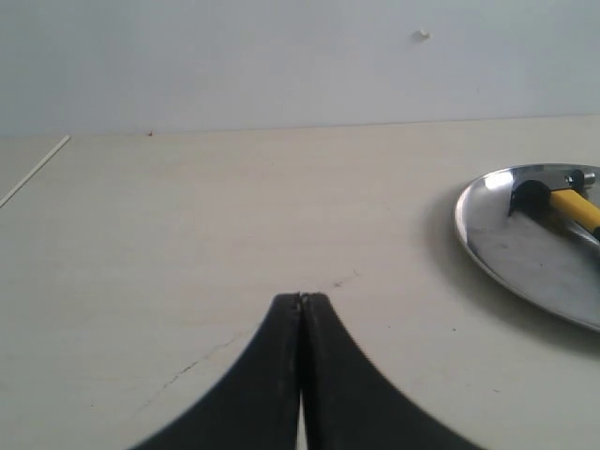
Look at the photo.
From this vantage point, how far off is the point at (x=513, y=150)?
0.590m.
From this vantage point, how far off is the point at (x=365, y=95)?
0.662m.
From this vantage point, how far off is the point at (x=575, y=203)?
0.444m.
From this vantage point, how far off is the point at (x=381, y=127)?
0.678m.
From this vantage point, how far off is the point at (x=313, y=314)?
0.102m.
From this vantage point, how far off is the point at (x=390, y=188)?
0.528m.
